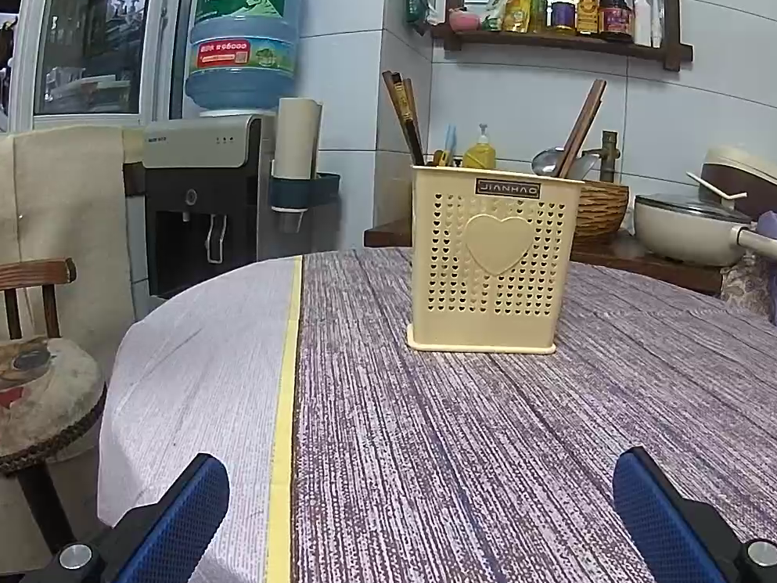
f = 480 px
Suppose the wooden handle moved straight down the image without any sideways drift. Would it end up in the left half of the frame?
No
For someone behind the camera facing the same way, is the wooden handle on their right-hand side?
Yes
